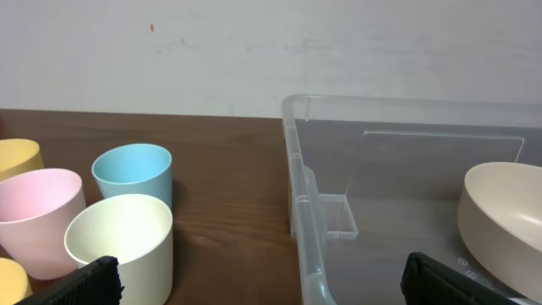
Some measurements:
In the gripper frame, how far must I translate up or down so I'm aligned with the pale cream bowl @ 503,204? down: 11.2 cm
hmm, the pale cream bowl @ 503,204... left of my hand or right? right
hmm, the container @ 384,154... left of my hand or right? right
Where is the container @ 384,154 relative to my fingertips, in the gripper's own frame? right: 15.3 cm, down: 7.1 cm, forward: 25.2 cm
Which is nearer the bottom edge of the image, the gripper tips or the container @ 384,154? the gripper tips
